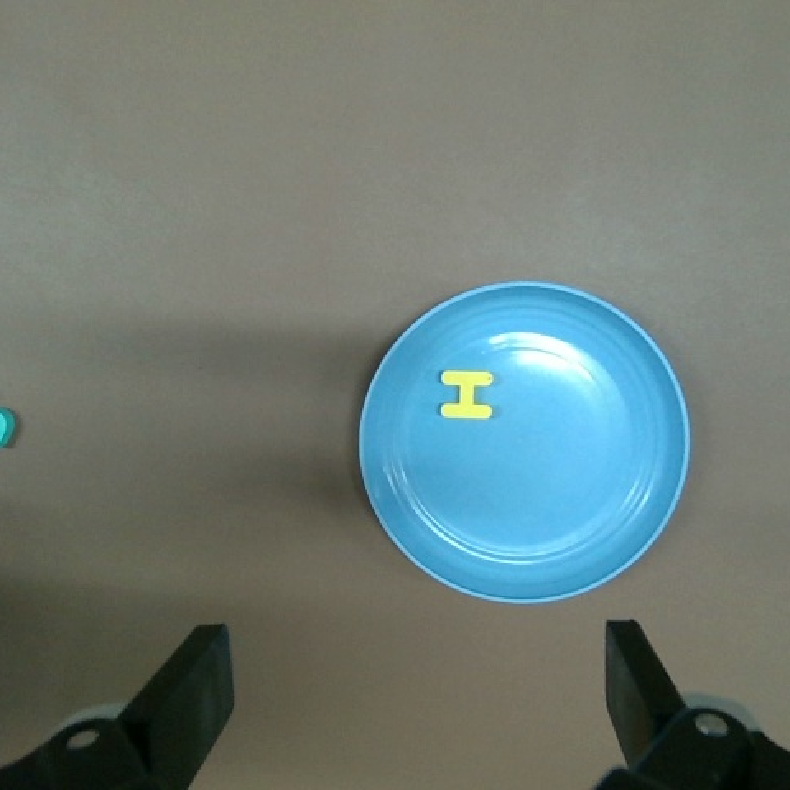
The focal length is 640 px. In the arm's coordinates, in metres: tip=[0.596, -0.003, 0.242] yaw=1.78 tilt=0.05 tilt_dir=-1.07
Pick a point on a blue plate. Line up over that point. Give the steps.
Blue plate: pixel (525, 443)
Going straight down, the gripper lands at: (459, 442)
Error right in the picture: about 0.042 m
Error up in the picture: about -0.001 m
Picture right, in the arm's axes = (cos(yaw), sin(yaw)) = (cos(1.78), sin(1.78)) = (-0.208, 0.978)
Picture up, in the arm's axes = (-sin(yaw), cos(yaw)) = (-0.978, -0.208)
Move = error right * picture right + error up * picture up = 0.042 * (-0.208, 0.978) + (-0.001) * (-0.978, -0.208) = (-0.008, 0.041) m
New position = tip + move = (0.596, -0.003) + (-0.008, 0.041) = (0.588, 0.038) m
Distance to move = sqrt((-0.008)^2 + 0.041^2) = 0.042 m
Lined up to begin with (within 0.02 m)? 0.042 >= 0.02, so no
